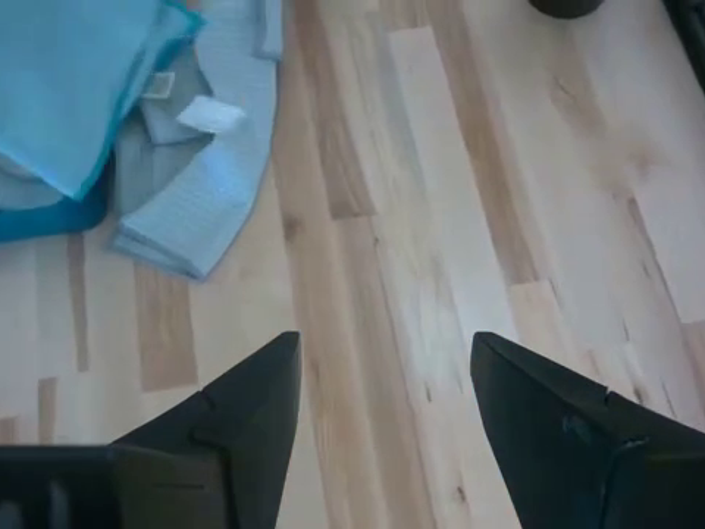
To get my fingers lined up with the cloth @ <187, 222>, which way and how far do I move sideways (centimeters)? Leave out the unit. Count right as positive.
-14.1

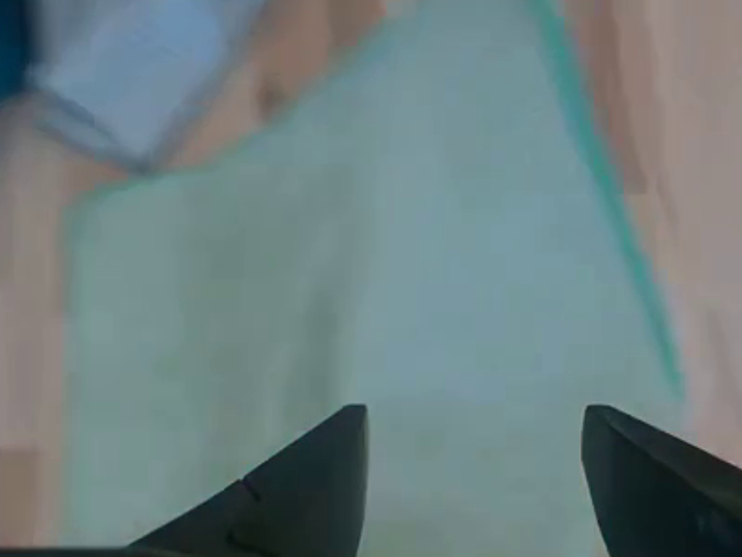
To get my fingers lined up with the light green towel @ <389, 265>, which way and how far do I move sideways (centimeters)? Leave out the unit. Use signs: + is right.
-2.6

